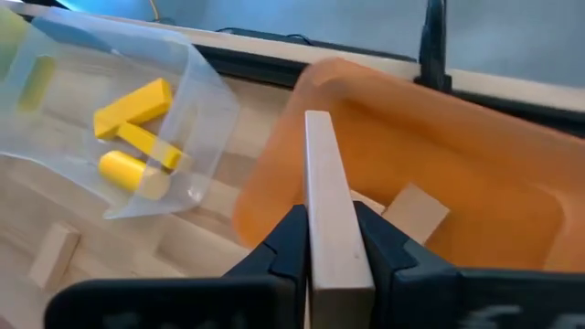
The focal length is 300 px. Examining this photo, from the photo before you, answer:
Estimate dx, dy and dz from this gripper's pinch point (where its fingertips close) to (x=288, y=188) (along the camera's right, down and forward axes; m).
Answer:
(-0.018, 0.001, 0.140)

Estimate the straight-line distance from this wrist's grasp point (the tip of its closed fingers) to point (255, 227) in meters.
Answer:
0.092

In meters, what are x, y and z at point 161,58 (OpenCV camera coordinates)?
(-0.145, -0.114, 0.314)

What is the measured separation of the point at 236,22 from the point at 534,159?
1.467 metres

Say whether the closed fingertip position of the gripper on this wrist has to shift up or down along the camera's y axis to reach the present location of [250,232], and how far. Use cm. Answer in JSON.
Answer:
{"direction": "down", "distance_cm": 2.4}

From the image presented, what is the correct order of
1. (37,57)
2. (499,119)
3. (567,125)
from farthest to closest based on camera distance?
(37,57)
(567,125)
(499,119)

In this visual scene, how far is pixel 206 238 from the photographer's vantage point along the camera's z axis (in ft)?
0.877

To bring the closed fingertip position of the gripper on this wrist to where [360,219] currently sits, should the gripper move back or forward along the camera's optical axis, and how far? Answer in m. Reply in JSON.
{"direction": "back", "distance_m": 0.020}

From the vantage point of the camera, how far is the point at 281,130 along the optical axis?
0.639ft

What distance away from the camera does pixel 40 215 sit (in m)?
0.341

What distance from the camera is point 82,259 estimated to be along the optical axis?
308mm

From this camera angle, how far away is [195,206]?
0.911 ft

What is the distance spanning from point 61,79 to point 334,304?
465mm

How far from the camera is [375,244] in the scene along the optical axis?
7.3cm

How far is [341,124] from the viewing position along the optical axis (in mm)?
244

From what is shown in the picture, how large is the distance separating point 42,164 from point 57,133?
0.135ft

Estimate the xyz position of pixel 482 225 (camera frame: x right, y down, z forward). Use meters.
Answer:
(0.126, 0.041, 0.201)

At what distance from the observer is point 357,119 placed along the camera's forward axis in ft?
0.787

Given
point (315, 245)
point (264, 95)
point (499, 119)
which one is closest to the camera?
point (315, 245)

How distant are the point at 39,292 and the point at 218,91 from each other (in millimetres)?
295

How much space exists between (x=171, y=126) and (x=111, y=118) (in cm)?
12.6

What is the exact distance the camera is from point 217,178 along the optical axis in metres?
0.276

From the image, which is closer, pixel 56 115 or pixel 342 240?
pixel 342 240

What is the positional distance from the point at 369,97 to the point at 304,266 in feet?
0.530

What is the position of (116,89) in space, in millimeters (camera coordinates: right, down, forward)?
(-210, -89, 341)

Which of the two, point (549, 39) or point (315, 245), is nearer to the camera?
point (315, 245)

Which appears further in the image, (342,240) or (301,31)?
(301,31)
